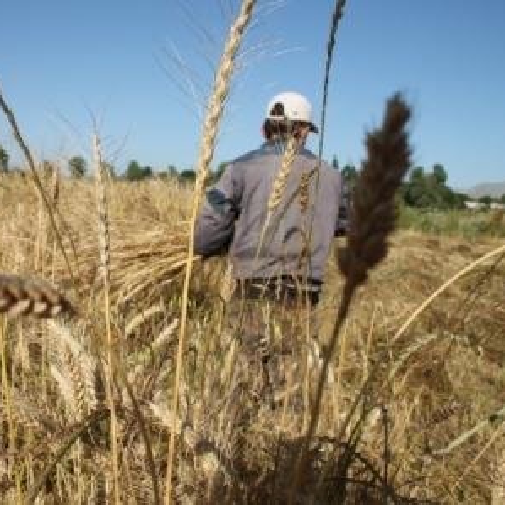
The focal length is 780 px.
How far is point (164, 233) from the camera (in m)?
3.366
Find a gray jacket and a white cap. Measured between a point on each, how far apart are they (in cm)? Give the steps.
Gray jacket: pixel (286, 220), depth: about 310.3 cm
White cap: pixel (291, 108), depth: about 334.6 cm
Difference across the image: about 48.9 cm
Depth difference = 334.6 - 310.3 = 24.3 cm
Straight-line distance = sqrt(difference across the image^2 + depth difference^2) = sqrt(48.9^2 + 24.3^2) = 54.6 cm
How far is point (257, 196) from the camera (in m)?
3.184
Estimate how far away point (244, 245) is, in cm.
326.4
